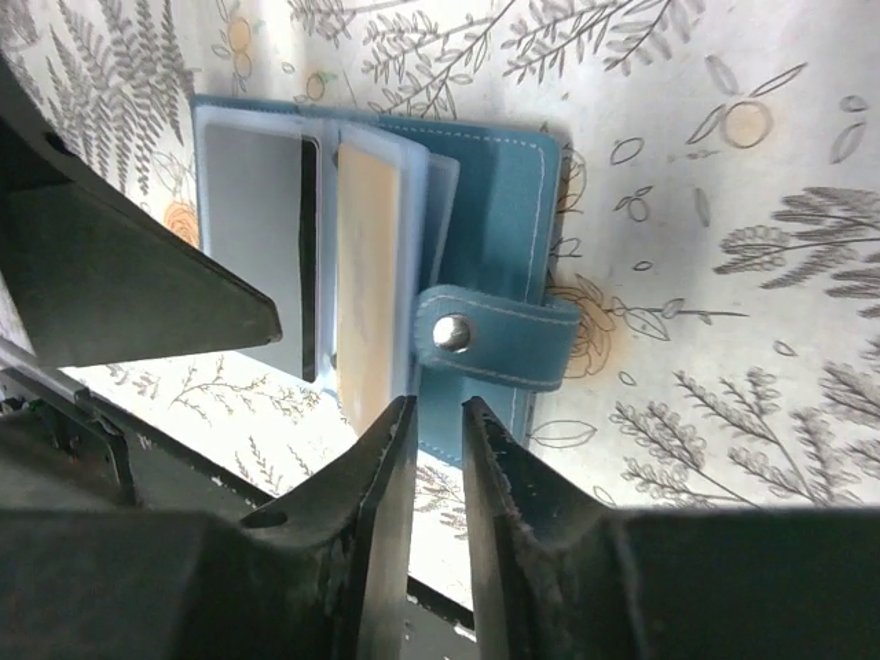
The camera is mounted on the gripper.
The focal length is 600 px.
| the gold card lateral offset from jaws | 2 centimeters left |
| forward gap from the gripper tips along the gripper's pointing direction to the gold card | 5 centimeters |
